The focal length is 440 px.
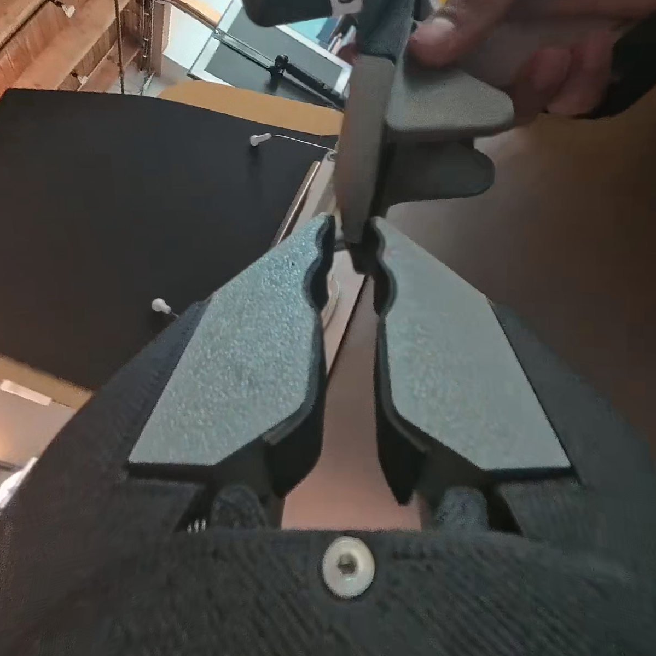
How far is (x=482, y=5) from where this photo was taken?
142mm

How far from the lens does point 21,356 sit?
36.9 cm

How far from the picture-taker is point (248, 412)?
0.076 metres

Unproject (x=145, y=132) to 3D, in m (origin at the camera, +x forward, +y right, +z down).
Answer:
(0.443, -0.189, -0.207)

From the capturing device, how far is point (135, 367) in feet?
0.276

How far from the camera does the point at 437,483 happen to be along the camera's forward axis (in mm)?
73

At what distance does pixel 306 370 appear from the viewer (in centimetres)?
8.2

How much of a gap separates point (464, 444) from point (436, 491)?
0.033 feet

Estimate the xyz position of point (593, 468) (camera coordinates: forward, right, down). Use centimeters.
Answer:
(6.6, 3.9, 2.0)

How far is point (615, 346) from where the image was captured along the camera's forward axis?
0.166 meters

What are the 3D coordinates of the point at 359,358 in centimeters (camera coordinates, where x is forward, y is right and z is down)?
(37.3, 2.8, 2.1)

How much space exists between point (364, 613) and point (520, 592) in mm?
17

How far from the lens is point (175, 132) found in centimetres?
43.5

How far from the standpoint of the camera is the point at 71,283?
0.389 m
